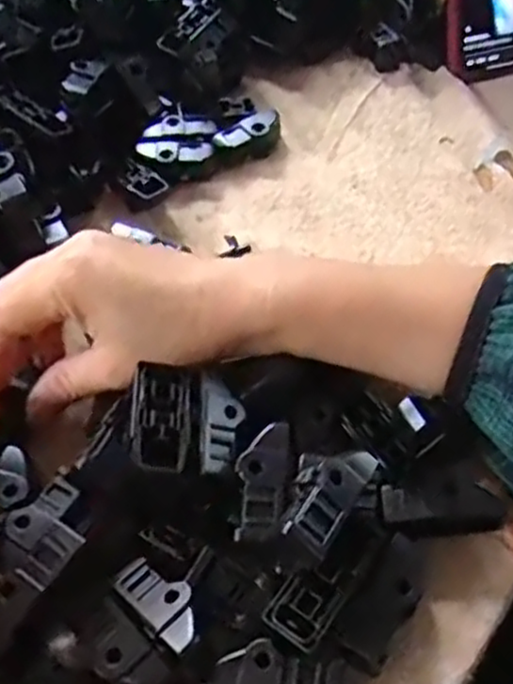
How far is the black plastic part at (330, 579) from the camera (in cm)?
26.6
